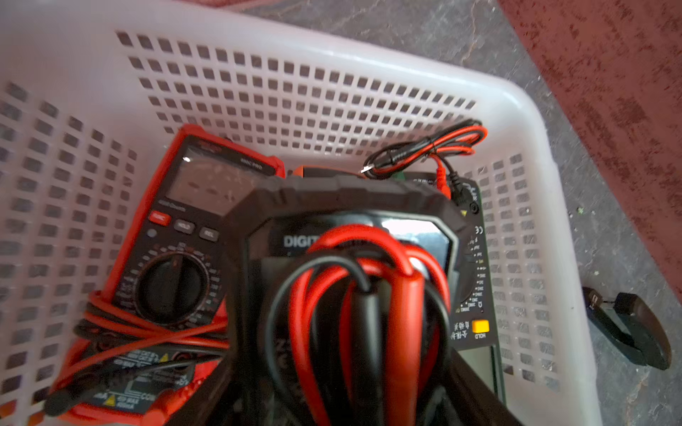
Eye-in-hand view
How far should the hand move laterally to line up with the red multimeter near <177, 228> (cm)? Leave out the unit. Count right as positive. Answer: -10.3
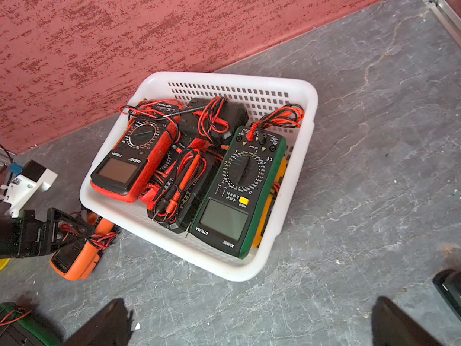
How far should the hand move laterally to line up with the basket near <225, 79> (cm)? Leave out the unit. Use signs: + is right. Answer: -3.7
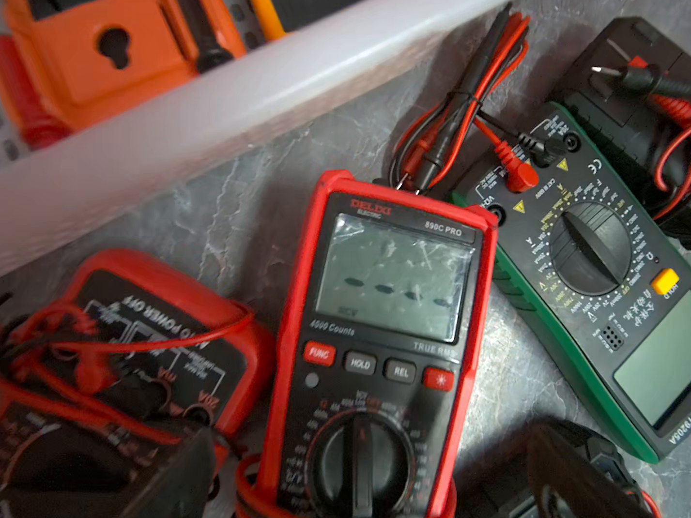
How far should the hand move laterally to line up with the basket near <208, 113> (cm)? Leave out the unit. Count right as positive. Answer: -3.3
